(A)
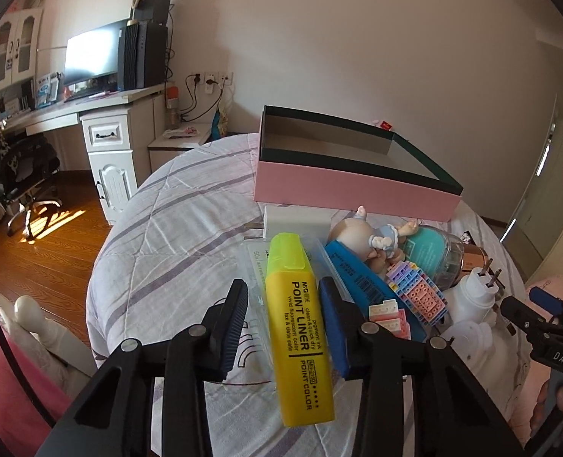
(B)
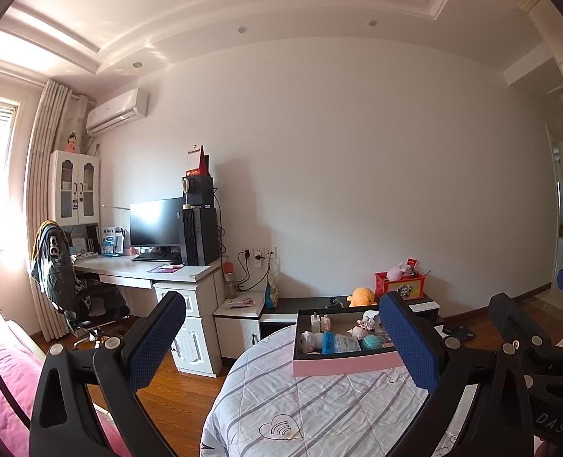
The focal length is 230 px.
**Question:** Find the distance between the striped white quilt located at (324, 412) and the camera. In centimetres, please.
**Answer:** about 31.3 cm

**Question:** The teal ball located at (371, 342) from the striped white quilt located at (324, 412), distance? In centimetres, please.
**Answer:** about 22.6 cm

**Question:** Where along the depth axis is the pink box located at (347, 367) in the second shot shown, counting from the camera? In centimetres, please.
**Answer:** about 41.9 cm

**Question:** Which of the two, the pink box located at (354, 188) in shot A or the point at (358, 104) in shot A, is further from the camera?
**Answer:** the point at (358, 104) in shot A

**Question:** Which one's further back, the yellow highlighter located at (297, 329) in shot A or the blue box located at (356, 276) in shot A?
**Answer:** the blue box

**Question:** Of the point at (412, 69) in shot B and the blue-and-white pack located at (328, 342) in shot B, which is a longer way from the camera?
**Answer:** the point at (412, 69) in shot B

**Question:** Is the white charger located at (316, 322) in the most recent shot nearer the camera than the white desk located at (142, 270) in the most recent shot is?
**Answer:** yes

